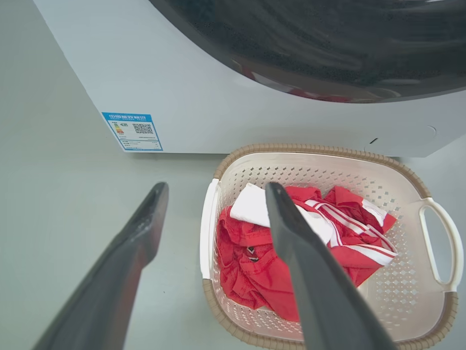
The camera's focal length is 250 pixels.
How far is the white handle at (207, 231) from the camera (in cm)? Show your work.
Actual span ~ 11.8 cm
Opposite edges: (202, 278), (214, 178)
Span in pixels = sqrt((214 - 202)**2 + (278 - 178)**2) = 101 px
Distance from the camera = focal length * actual span / span in pixels = 250 * 11.8 / 101 = 29.2 cm
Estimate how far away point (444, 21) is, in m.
0.210
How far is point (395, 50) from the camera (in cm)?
22.4
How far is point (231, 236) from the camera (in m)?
0.368
